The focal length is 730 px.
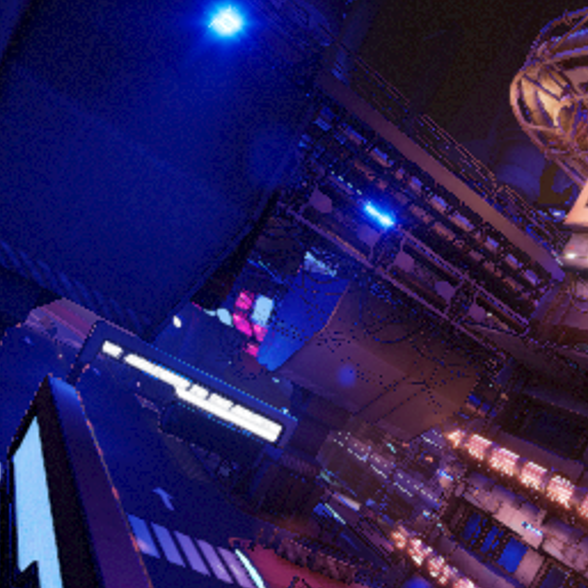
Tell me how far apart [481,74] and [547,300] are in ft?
201

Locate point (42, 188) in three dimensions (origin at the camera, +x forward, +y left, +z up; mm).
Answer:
(16308, 4919, 1825)

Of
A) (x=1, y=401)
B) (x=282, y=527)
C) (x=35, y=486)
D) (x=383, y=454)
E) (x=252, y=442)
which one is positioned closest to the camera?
(x=35, y=486)

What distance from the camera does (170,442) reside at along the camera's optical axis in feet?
160

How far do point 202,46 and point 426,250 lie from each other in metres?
23.6

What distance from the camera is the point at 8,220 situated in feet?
55.8

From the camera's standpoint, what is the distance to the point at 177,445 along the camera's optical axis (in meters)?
49.1

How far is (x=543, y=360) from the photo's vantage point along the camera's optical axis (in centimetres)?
2306

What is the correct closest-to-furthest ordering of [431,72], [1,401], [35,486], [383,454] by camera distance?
[35,486], [1,401], [383,454], [431,72]

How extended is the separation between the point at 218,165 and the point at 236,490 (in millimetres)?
30167

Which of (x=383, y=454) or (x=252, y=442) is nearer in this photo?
(x=252, y=442)

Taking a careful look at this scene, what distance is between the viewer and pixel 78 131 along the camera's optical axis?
1529 cm

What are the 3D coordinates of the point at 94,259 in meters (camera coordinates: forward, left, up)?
(17.45, 4.28, 0.50)

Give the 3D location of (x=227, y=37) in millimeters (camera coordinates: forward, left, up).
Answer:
(15729, 1115, 4565)

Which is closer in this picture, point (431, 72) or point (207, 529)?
point (207, 529)

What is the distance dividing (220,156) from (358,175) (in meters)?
19.8

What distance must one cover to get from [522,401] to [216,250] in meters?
16.2

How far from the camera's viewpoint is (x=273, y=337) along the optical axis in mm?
43876

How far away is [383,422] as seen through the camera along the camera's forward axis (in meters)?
43.6

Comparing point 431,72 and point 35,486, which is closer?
point 35,486

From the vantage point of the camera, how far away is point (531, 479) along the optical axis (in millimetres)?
23533

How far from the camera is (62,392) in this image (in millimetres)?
7029

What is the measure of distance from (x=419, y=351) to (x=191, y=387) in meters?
22.1
